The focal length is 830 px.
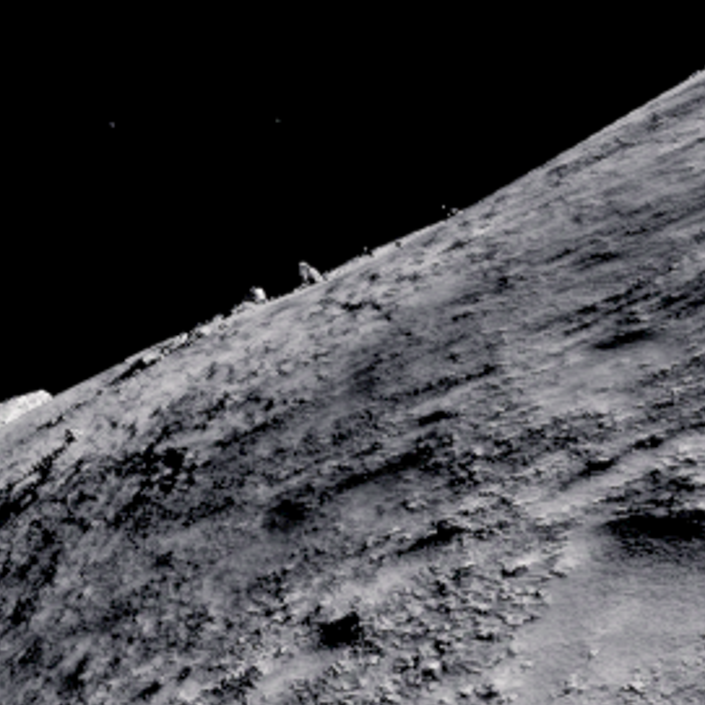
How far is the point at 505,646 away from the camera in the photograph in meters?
4.08

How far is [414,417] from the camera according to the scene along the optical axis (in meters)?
9.99

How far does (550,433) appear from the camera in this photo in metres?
6.85

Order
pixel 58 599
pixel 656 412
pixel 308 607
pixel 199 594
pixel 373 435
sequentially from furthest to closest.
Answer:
pixel 58 599 → pixel 373 435 → pixel 199 594 → pixel 308 607 → pixel 656 412

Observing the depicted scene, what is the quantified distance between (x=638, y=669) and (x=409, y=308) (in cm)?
1360

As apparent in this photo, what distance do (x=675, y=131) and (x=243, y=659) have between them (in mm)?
16856

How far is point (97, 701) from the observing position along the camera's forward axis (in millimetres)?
7779

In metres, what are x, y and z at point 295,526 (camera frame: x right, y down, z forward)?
(-0.58, 1.82, 8.86)

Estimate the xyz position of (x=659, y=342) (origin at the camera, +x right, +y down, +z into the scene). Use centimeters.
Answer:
(276, -10, 734)

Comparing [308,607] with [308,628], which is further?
[308,607]

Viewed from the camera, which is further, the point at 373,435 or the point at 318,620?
the point at 373,435

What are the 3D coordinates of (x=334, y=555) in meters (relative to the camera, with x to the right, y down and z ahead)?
(-0.14, 1.79, 7.46)

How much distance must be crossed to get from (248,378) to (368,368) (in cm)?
743

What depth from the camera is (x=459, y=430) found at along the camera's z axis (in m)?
8.39

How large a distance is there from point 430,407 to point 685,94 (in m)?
19.4

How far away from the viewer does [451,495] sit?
700 cm

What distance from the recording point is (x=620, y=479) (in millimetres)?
5142

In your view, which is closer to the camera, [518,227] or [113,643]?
[113,643]

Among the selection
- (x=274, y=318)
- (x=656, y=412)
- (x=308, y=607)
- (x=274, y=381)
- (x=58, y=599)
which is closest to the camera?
(x=656, y=412)

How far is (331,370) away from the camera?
1549 cm

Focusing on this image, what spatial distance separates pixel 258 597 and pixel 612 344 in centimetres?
413

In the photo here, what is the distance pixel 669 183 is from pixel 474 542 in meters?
9.86

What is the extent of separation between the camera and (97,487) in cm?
1902
